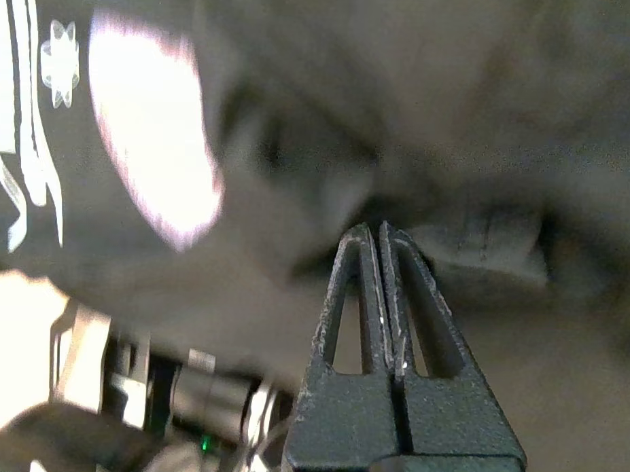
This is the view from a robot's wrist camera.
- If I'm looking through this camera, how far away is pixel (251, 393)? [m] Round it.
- 0.58 metres
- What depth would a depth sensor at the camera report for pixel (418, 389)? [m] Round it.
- 0.07 metres
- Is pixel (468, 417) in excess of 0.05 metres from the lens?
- yep
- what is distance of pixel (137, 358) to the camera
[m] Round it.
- 0.63 metres
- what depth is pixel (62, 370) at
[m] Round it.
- 0.66 metres
